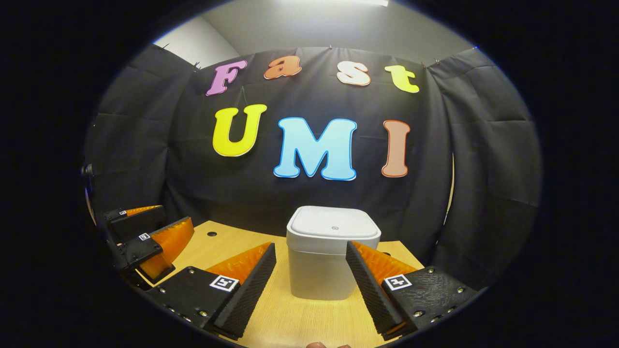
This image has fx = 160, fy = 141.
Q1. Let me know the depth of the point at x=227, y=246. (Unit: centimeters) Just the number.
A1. 53.0

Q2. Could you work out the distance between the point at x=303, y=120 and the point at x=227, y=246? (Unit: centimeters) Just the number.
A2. 71.4

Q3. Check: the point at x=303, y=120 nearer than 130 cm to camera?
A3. yes

